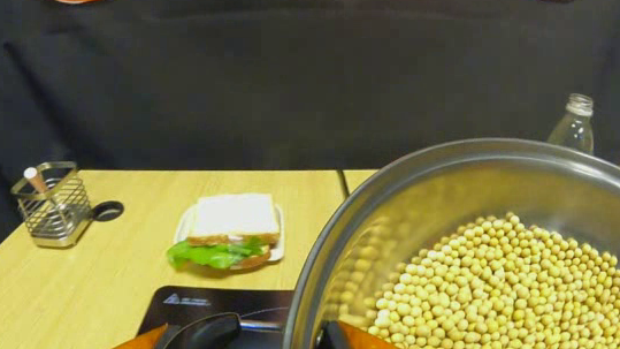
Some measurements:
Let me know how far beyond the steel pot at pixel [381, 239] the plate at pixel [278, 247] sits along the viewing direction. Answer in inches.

10.4 in

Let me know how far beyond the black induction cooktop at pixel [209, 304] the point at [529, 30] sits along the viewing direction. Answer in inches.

9.4 in

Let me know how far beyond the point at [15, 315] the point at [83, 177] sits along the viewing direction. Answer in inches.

13.3 in

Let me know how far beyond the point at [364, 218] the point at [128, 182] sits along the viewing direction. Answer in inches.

18.1 in

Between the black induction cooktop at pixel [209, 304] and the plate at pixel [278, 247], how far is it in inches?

5.9 in

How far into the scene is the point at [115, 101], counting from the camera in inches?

25.8 in

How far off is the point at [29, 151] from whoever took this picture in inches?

26.2 in

